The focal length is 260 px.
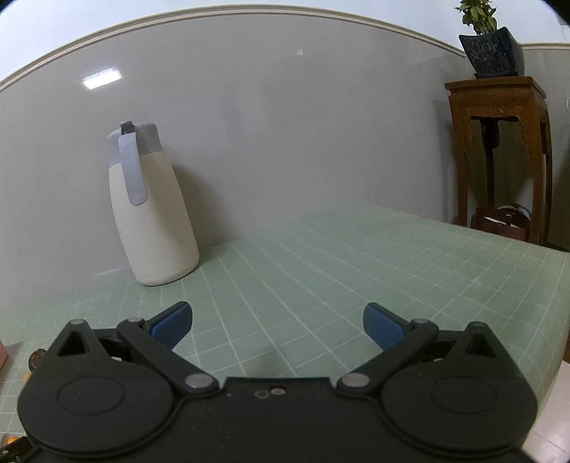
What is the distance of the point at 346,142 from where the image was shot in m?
0.611

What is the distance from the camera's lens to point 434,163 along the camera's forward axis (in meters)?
0.751

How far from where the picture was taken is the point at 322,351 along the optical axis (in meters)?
0.213

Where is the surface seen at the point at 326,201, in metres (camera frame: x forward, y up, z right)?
(0.625, 0.096, 0.114)

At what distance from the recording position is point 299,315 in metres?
0.271

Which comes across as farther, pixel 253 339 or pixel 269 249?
pixel 269 249

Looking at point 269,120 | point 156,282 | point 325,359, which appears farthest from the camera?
point 269,120

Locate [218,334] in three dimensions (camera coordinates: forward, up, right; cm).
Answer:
(26.4, -9.9, -6.4)

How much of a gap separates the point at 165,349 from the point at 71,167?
0.545 meters

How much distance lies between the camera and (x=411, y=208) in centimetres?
74.2

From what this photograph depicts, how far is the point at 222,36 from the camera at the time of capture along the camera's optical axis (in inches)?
17.49

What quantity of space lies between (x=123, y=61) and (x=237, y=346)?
1.883ft

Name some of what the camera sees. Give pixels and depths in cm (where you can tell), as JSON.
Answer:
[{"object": "wooden stand", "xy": [537, 172]}, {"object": "potted plant", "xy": [488, 46]}, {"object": "green grid mat", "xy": [321, 256], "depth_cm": 39.6}]

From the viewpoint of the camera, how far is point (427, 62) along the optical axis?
0.658 metres

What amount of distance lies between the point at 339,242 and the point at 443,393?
39.6 cm

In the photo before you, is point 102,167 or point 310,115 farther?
point 310,115

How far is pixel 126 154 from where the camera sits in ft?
1.001

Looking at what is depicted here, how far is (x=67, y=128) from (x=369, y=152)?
0.725 m
